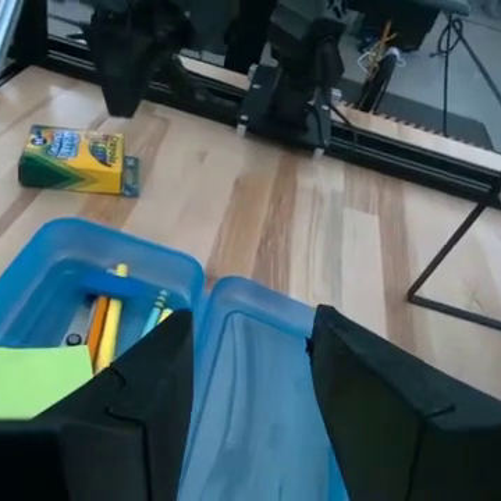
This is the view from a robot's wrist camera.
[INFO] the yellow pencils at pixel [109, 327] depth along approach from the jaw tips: 196 millimeters.
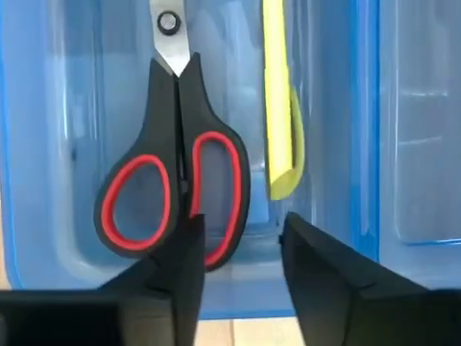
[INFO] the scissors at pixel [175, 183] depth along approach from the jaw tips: 31 millimeters.
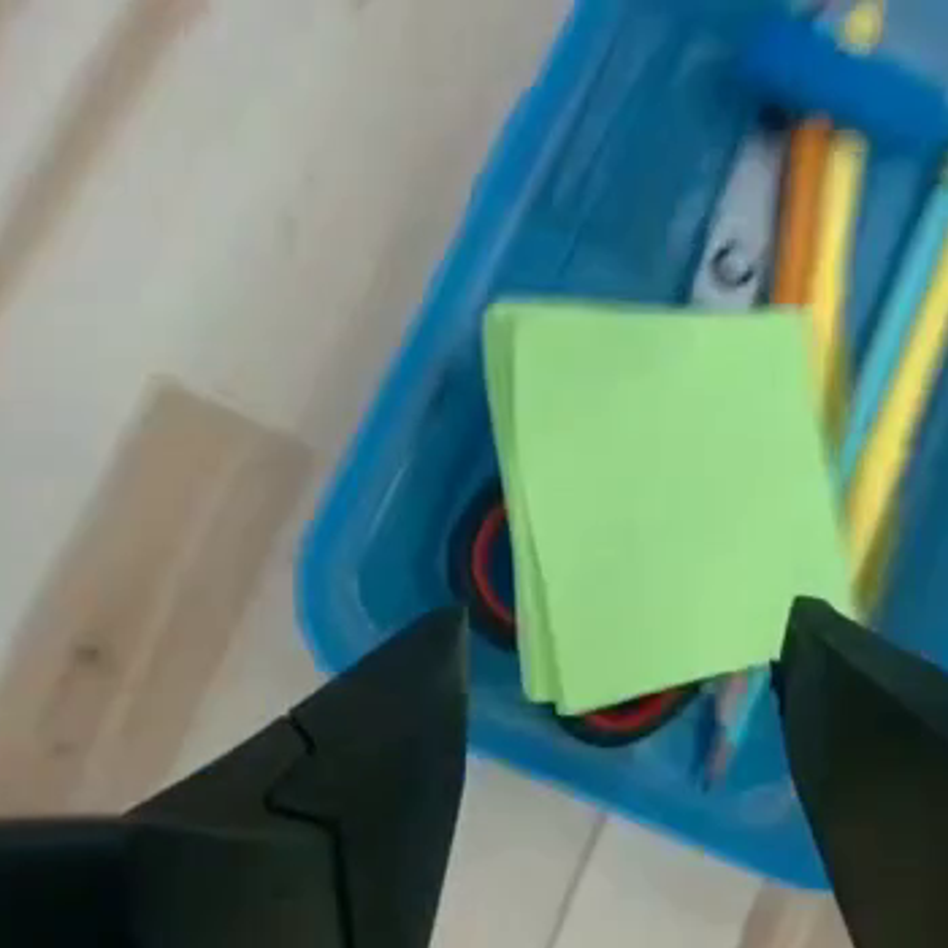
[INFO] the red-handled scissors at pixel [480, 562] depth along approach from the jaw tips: 68 millimeters.
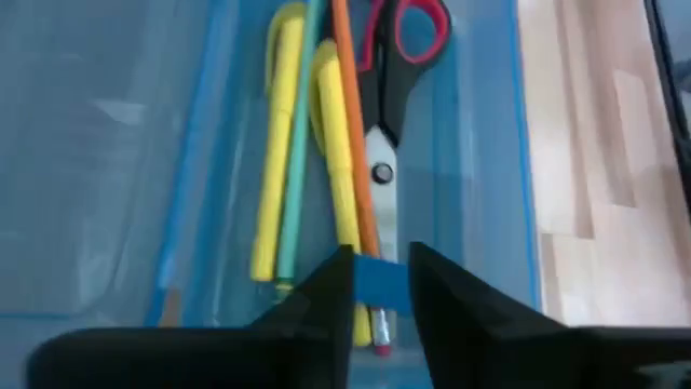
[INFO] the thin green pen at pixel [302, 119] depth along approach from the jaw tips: 70 millimeters.
